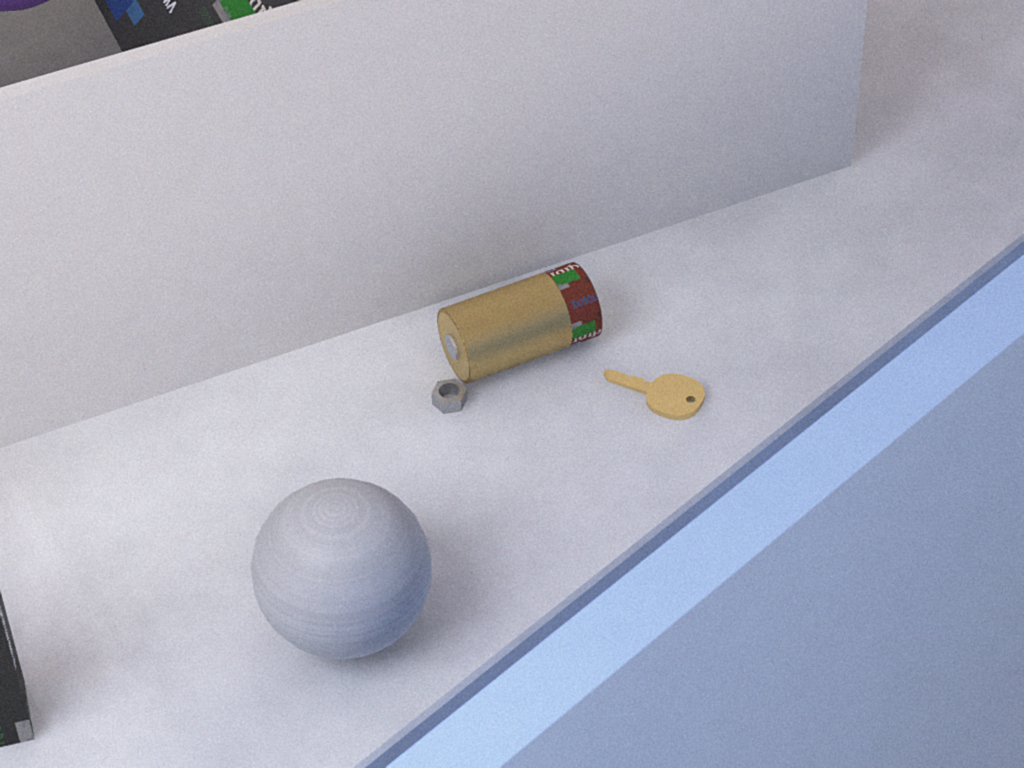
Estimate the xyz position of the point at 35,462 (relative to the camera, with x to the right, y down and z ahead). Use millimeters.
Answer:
(-193, 32, 1006)

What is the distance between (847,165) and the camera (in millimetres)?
1121

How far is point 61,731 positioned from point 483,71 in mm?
305

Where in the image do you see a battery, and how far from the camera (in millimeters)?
(519, 322), 1015 millimeters

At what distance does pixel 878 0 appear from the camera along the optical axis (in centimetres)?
120.8

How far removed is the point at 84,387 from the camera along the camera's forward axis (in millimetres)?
1010

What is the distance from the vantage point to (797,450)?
0.68 metres

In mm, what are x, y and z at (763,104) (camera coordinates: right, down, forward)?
(108, -120, 1072)

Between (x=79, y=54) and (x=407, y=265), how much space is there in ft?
0.80

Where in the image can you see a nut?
(449, 390)

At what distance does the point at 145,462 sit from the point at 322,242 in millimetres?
114

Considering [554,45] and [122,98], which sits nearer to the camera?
[122,98]

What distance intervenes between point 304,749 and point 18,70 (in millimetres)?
426

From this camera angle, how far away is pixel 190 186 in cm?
96.5

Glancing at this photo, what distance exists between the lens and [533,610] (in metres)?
0.95

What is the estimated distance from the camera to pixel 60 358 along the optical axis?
0.99 m

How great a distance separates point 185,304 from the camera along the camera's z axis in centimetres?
100.4

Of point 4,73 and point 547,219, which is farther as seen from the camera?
point 4,73

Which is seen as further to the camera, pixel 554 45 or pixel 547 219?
pixel 547 219
